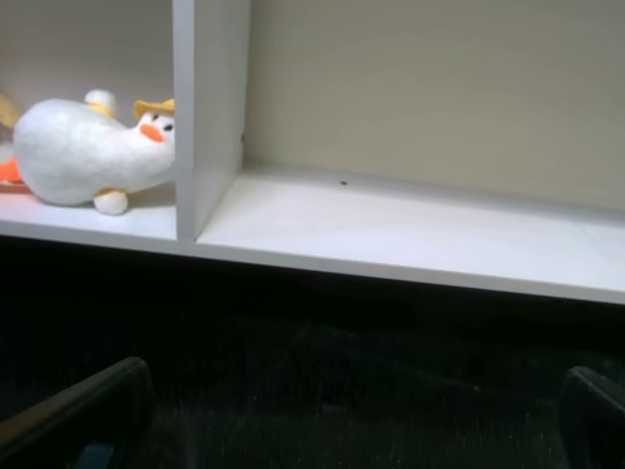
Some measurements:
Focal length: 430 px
**Does the white goose plush located at column 85, row 149 lie on the left-hand or right-hand side of the gripper?**
left

**Along the viewing direction, how far away is the white goose plush located at column 85, row 149? Give it in inches. Just the number.**
12.4

